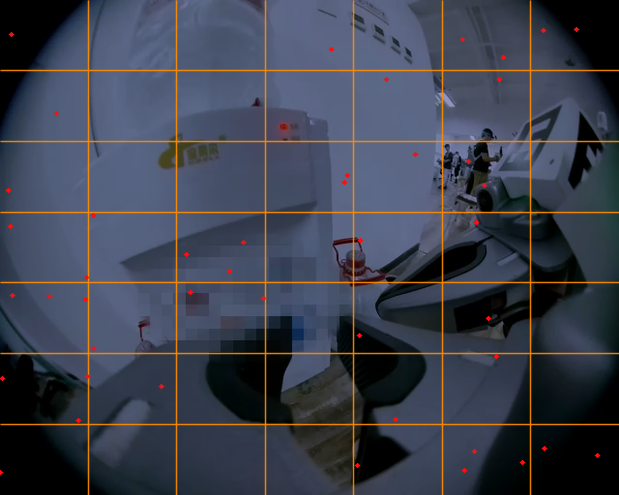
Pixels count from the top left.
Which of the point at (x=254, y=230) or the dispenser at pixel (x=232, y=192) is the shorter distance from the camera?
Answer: Looks like the dispenser at pixel (x=232, y=192).
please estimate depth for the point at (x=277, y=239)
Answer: The depth is 20.3 centimetres.
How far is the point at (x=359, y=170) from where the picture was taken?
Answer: 51.5 centimetres from the camera.
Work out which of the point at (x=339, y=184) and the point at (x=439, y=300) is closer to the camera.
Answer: Looks like the point at (x=439, y=300).
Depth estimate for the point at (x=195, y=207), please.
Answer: Approximately 11.0 centimetres.
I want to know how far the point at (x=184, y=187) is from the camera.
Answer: Approximately 9.8 centimetres.
